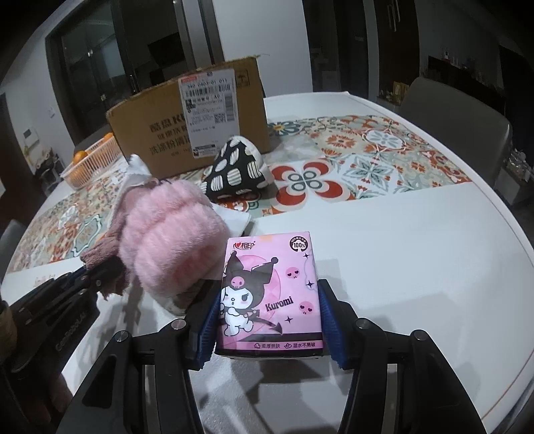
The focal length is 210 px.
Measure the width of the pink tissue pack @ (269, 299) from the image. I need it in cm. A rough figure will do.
5 centimeters
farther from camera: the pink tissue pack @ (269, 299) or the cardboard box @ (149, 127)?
the cardboard box
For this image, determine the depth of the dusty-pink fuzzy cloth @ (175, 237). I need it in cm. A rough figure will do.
11 centimeters
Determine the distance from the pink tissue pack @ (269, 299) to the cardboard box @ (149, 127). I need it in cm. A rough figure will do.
28 centimeters
